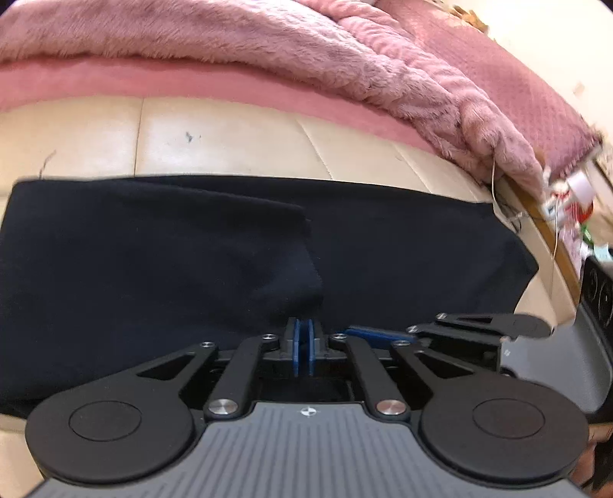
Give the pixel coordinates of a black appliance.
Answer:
[598, 291]

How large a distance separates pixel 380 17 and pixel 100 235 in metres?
1.33

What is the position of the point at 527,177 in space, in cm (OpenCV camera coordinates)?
(54.3, -19.0, 52.8)

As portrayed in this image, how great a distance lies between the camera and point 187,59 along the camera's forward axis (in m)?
0.30

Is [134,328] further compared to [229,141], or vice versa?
[229,141]

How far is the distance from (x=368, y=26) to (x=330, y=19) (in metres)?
0.32

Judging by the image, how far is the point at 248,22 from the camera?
29.9 cm

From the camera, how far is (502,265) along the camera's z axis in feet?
1.16

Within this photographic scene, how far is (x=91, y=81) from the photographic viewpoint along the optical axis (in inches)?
8.80

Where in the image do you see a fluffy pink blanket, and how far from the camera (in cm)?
(268, 50), 33.0 cm

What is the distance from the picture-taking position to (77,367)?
95 mm

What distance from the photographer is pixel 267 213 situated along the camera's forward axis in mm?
206

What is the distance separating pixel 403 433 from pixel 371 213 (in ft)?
0.80

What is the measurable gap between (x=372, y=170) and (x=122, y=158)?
298 millimetres

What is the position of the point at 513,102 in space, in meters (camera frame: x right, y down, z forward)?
(1.047, -0.770, 1.005)

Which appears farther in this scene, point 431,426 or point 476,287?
point 476,287

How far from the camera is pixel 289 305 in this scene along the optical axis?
17.4 centimetres

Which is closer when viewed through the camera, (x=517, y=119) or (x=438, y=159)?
(x=438, y=159)

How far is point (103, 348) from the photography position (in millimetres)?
107
